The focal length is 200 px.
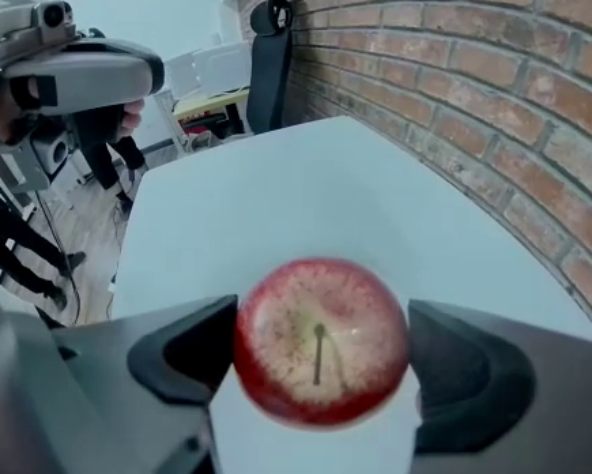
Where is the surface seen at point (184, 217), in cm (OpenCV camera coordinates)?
(-19.8, -3.0, 34.8)

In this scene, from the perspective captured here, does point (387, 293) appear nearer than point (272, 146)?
Yes

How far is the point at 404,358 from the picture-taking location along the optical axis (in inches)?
2.86

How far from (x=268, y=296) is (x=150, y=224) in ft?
1.233

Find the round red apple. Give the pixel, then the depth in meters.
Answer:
[319, 333], 0.069 meters

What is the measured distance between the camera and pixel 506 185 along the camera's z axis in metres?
0.211

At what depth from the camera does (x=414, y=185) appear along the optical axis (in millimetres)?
328

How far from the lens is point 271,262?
279 mm

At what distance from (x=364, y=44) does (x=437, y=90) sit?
24.3 centimetres

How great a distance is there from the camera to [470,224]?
0.261 m

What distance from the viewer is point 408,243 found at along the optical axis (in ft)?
0.869

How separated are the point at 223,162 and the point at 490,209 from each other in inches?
21.31

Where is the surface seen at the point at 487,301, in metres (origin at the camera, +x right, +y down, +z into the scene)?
(0.239, 0.094, 0.195)

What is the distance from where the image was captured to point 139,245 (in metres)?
0.322

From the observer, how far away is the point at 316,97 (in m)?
0.677

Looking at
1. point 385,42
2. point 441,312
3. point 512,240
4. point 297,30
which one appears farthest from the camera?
point 297,30

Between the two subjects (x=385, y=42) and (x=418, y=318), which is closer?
(x=418, y=318)

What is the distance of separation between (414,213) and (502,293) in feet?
0.582
